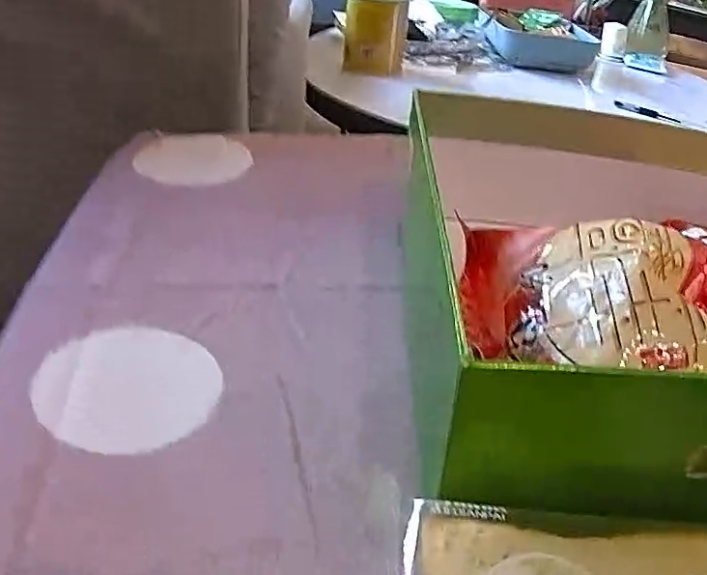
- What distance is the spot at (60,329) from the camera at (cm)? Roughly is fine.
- About 27 cm.
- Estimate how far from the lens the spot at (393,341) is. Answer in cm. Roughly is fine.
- About 28 cm.
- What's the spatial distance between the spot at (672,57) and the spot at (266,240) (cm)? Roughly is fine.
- About 231 cm.
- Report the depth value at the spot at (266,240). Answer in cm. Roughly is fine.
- About 34 cm.
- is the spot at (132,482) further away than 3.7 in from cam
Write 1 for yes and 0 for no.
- 1
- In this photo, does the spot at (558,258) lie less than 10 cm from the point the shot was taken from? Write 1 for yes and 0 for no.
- 0
